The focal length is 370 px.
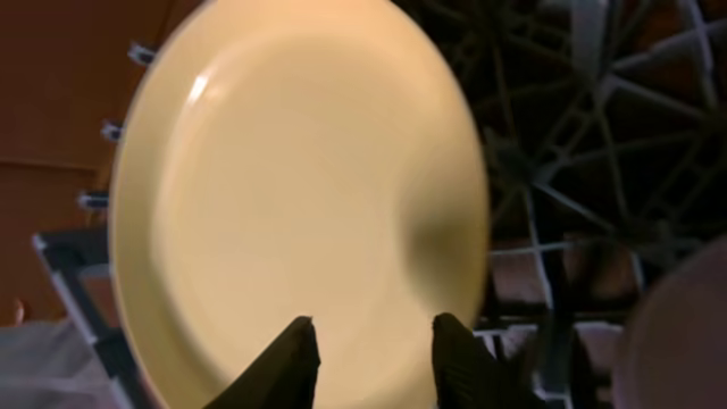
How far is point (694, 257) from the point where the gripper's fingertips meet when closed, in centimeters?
10.8

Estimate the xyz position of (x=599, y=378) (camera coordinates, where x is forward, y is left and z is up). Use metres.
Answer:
(0.173, -0.110, -0.082)

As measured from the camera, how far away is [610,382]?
0.17m

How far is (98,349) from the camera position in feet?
0.71

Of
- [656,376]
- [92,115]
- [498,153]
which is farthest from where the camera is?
[92,115]

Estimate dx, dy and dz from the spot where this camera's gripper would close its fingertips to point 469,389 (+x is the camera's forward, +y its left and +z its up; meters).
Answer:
(-0.031, -0.019, 0.002)

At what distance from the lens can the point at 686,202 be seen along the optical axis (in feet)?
0.50

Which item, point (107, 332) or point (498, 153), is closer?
point (498, 153)

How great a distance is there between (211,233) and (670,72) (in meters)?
0.23

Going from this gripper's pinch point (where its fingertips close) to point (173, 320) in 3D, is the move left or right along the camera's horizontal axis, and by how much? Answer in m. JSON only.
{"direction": "left", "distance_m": 0.106}

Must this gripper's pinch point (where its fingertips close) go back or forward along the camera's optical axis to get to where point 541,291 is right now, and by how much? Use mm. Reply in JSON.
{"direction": "forward", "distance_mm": 88}

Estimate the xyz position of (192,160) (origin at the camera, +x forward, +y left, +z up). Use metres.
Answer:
(0.210, 0.099, 0.025)

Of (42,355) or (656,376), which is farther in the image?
(42,355)

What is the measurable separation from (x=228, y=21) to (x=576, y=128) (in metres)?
0.17

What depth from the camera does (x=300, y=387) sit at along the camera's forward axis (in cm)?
7.7

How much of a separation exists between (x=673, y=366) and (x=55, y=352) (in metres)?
0.64

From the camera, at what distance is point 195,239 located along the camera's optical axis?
0.684 ft

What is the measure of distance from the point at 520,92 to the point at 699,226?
3.75 inches

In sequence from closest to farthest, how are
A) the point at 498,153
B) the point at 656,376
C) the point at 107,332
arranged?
the point at 656,376 → the point at 498,153 → the point at 107,332

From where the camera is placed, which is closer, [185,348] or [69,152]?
[185,348]

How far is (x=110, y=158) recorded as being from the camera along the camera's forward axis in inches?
15.96

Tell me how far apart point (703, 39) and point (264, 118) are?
19.5cm

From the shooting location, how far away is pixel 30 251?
1.298 feet

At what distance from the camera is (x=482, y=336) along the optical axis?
0.651 feet

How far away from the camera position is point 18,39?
30.2 centimetres

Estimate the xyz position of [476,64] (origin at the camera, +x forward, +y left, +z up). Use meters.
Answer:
(0.198, -0.059, 0.076)

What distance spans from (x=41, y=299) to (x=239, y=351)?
1.313ft
